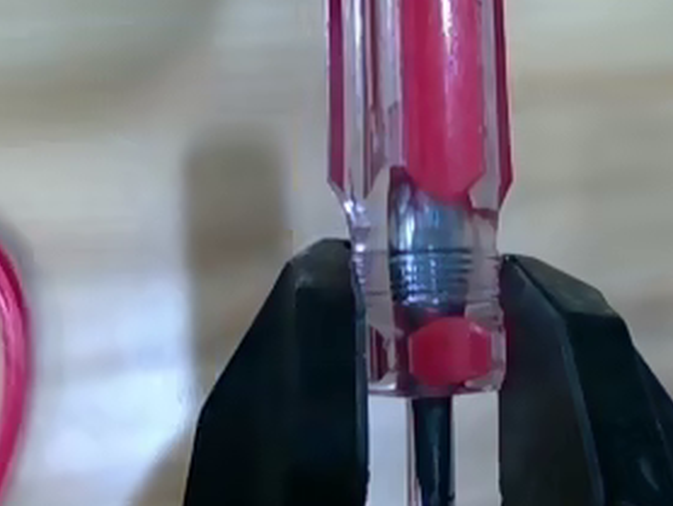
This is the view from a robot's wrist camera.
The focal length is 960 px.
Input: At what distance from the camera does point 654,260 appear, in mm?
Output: 236
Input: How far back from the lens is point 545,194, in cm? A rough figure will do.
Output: 24
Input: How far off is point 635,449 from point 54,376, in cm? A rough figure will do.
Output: 15
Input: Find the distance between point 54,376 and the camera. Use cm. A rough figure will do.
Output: 21
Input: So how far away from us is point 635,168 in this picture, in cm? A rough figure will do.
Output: 24
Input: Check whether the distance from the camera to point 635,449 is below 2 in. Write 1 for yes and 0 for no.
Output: 0
